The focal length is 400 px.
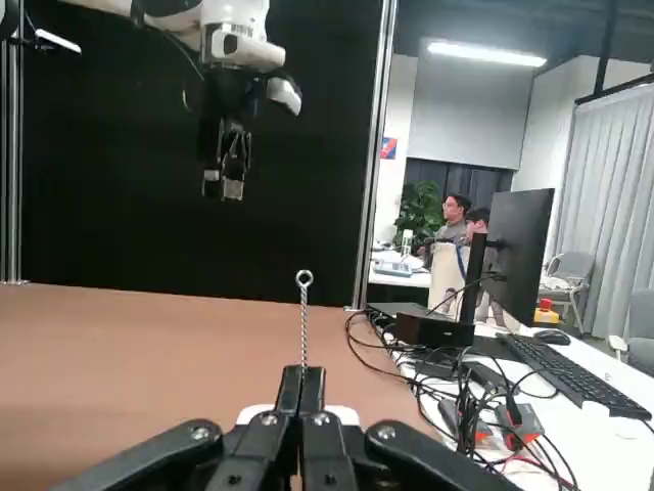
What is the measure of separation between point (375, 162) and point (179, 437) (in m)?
1.281

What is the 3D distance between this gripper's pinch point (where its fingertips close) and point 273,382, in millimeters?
676

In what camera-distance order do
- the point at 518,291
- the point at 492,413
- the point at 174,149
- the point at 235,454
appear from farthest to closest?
the point at 174,149 → the point at 518,291 → the point at 492,413 → the point at 235,454

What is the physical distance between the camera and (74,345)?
85.8 cm

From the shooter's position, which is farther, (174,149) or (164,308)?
(174,149)

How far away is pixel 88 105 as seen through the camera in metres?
1.246

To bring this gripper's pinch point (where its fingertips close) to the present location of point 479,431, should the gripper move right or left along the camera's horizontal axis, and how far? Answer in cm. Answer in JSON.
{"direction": "right", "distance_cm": 25.8}

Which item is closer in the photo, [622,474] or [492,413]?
[622,474]

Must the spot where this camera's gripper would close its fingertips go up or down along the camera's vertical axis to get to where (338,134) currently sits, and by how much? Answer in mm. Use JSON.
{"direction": "up", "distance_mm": 423}

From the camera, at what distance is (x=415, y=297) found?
2.058 metres

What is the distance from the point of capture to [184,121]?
1.269 meters

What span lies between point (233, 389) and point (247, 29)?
1.974 ft

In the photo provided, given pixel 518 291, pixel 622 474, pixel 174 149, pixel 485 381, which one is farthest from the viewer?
pixel 174 149

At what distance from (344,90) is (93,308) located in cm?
100.0

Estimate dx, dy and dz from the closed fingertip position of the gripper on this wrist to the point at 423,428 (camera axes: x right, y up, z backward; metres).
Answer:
(0.171, -0.255, -0.518)

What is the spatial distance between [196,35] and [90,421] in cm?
57.2

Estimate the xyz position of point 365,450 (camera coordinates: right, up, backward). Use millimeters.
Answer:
(10, -54, -104)

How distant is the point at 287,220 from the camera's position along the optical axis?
4.374ft

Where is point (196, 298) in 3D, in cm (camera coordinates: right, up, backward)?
(-44.2, -17.1, -132.9)

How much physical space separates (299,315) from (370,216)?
16.00 inches

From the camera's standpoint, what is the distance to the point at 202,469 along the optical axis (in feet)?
0.310

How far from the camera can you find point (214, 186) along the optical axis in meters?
0.498

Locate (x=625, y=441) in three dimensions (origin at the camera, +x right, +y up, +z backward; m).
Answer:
(0.532, -0.348, -0.704)

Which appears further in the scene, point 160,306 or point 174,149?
point 174,149

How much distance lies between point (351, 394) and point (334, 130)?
84.7cm

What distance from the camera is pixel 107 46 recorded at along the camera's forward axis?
1226mm

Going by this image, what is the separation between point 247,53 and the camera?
43.6 cm
